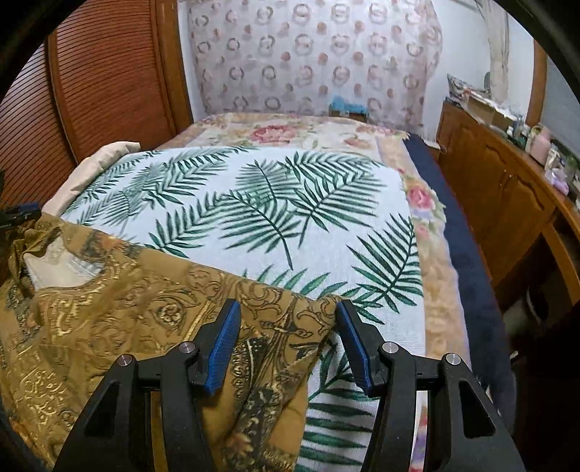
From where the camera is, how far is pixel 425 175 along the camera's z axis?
745 mm

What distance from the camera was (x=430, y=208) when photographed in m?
0.570

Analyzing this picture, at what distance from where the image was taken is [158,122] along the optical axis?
1001mm

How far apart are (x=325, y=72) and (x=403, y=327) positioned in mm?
2012

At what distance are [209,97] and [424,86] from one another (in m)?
1.975

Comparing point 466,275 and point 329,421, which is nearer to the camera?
point 329,421

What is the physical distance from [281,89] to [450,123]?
4.859 feet

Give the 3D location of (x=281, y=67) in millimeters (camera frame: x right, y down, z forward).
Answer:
(-65, -1538, 1456)

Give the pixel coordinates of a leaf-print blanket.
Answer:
[272, 203]

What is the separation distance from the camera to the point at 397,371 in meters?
0.062

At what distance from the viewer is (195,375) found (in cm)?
6.6

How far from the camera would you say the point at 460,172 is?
1219 mm

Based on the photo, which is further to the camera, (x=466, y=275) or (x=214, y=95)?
(x=214, y=95)

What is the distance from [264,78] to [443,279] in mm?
2016

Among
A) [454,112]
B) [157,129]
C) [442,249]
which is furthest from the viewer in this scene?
[454,112]

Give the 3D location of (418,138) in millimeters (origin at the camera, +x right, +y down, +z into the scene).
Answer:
(772, -653, 1064)

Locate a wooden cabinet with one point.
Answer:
(508, 189)

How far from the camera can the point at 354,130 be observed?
105.8 cm

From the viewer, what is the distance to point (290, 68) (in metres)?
1.459
